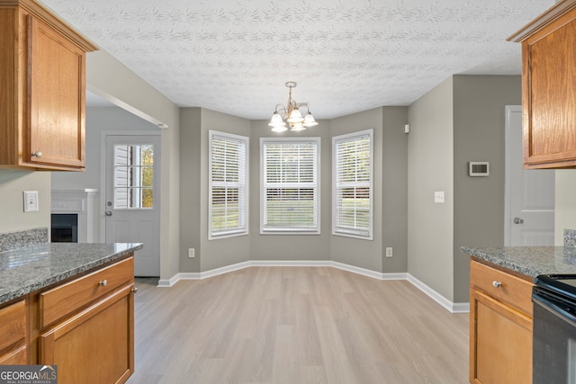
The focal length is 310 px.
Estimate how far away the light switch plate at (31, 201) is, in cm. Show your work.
Edge pixels: (30, 190), (30, 212)
True span ≈ 13.6 cm
Span in the image = 212 - 190 = 22 px
Distance from the camera = focal length * true span / span in the image = 310 * 13.6 / 22 = 191.6 cm
